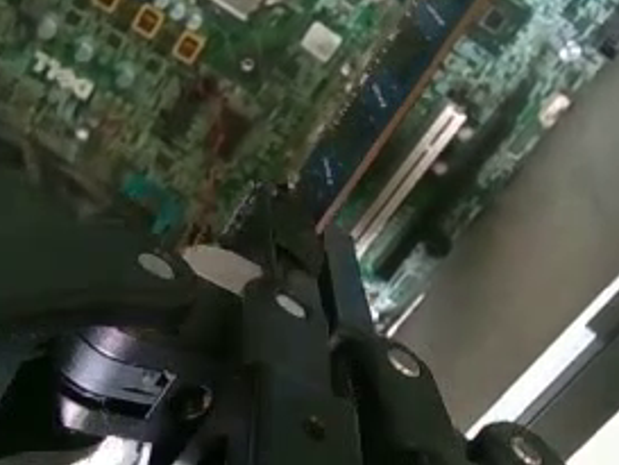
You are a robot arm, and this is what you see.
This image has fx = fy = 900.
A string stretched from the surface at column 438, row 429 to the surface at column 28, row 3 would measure 30 centimetres.
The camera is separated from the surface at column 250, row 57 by 37 centimetres.
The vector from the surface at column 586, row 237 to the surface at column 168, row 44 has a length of 18 centimetres.
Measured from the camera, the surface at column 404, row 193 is 38 centimetres away.
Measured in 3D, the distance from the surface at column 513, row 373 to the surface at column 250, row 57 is 16 centimetres.
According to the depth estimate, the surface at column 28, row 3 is 36 centimetres from the camera.
